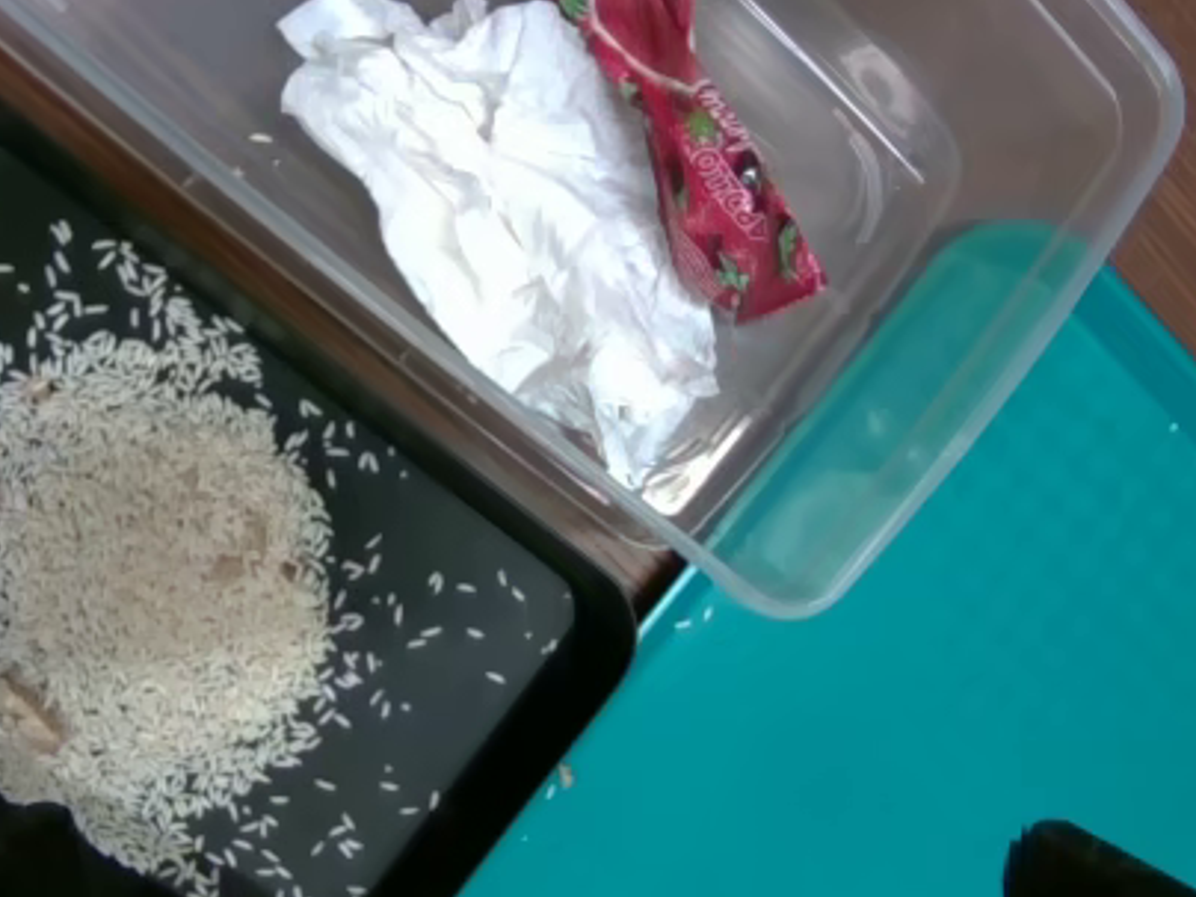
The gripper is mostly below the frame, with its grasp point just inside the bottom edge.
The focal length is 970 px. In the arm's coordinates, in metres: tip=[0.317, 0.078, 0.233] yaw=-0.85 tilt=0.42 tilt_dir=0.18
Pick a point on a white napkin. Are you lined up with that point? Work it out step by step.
White napkin: at (466, 113)
Going straight down, the gripper lands at: (391, 547)
Offset right in the picture ~ 0.021 m
Offset up in the picture ~ 0.135 m
Picture right, in the arm's axes = (cos(yaw), sin(yaw)) = (cos(-0.85), sin(-0.85)) = (0.660, -0.751)
Picture up, in the arm's axes = (-sin(yaw), cos(yaw)) = (0.751, 0.660)
Move = offset right * picture right + offset up * picture up = 0.021 * (0.660, -0.751) + 0.135 * (0.751, 0.660) = (0.115, 0.073) m
New position = tip + move = (0.317, 0.078) + (0.115, 0.073) = (0.432, 0.151) m
Length of the move = sqrt(0.115**2 + 0.073**2) = 0.136 m
Lined up (within 0.02 m)? 0.136 >= 0.02, so no
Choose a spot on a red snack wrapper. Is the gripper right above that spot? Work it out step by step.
Red snack wrapper: at (747, 264)
Going straight down, the gripper lands at: (391, 547)
Offset right in the picture ~ 0.104 m
Offset up in the picture ~ 0.091 m
Picture right, in the arm's axes = (cos(yaw), sin(yaw)) = (cos(-0.85), sin(-0.85)) = (0.660, -0.751)
Picture up, in the arm's axes = (-sin(yaw), cos(yaw)) = (0.751, 0.660)
Move = offset right * picture right + offset up * picture up = 0.104 * (0.660, -0.751) + 0.091 * (0.751, 0.660) = (0.137, -0.018) m
New position = tip + move = (0.317, 0.078) + (0.137, -0.018) = (0.454, 0.060) m
Length of the move = sqrt(0.137**2 + (-0.018)**2) = 0.138 m
Lined up (within 0.02 m)? 0.138 >= 0.02, so no
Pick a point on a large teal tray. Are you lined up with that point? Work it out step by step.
Large teal tray: at (1117, 658)
Going straight down, the gripper lands at: (391, 547)
Offset right in the picture ~ 0.294 m
Offset up in the picture ~ -0.052 m
Picture right, in the arm's axes = (cos(yaw), sin(yaw)) = (cos(-0.85), sin(-0.85)) = (0.660, -0.751)
Picture up, in the arm's axes = (-sin(yaw), cos(yaw)) = (0.751, 0.660)
Move = offset right * picture right + offset up * picture up = 0.294 * (0.660, -0.751) + (-0.052) * (0.751, 0.660) = (0.155, -0.255) m
New position = tip + move = (0.317, 0.078) + (0.155, -0.255) = (0.472, -0.177) m
Length of the move = sqrt(0.155**2 + (-0.255)**2) = 0.298 m
Lined up (within 0.02 m)? 0.298 >= 0.02, so no
